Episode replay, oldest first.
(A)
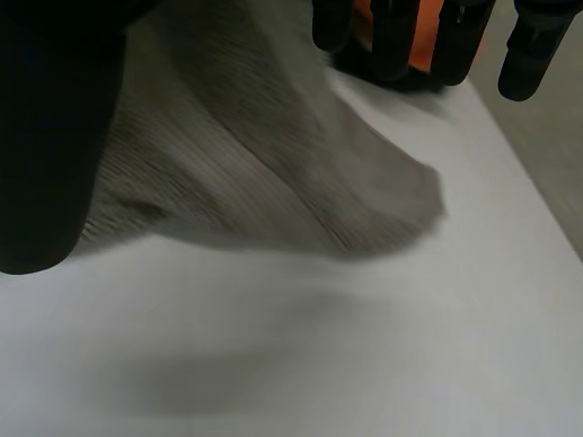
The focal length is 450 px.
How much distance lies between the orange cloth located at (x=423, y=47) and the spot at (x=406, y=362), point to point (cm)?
37.8 cm

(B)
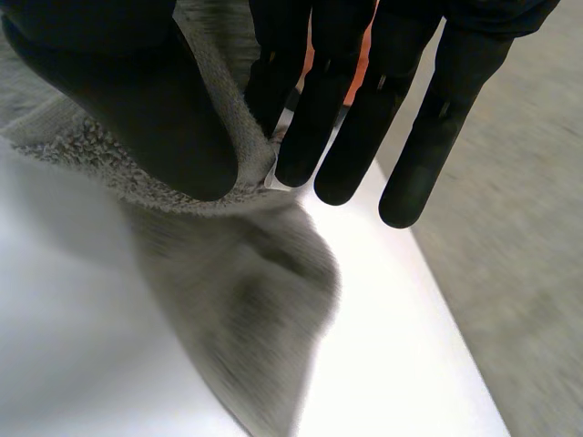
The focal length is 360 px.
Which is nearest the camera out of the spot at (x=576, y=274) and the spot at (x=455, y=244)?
the spot at (x=576, y=274)

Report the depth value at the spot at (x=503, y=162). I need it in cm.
54.1 cm

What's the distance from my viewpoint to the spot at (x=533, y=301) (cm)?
45.9 cm

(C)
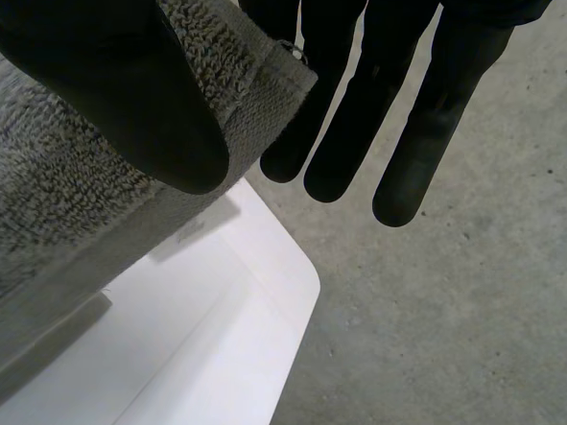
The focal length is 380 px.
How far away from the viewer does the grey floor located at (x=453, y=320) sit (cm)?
64.9 cm

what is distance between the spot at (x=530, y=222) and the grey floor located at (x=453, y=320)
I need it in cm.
20.6 cm

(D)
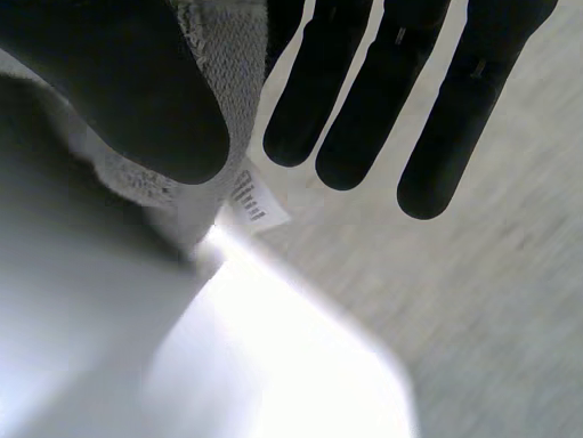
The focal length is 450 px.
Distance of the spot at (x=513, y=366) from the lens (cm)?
54.4 cm

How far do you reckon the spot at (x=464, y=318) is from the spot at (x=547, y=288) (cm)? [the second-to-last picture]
13.0 cm

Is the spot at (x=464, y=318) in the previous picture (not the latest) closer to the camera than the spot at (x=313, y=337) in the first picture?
nope

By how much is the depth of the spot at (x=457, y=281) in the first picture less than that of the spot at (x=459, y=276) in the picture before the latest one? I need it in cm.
26.4 cm

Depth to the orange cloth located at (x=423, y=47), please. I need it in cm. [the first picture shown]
50.8 cm

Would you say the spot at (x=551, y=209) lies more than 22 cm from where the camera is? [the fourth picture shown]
yep

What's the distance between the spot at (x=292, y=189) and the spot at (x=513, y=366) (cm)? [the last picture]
33.8 cm

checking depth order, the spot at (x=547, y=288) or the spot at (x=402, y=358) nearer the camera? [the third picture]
the spot at (x=547, y=288)

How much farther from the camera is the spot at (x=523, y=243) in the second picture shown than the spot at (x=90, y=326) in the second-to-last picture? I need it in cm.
18.4 cm

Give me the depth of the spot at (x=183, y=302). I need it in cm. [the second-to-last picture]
39.3 cm

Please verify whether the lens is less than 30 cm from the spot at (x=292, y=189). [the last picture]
nope

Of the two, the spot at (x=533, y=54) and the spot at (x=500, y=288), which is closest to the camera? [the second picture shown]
the spot at (x=500, y=288)

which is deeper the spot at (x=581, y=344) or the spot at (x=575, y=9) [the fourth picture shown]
the spot at (x=581, y=344)

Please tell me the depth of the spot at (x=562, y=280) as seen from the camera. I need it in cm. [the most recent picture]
51.3 cm

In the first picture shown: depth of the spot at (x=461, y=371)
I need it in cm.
29.9 cm

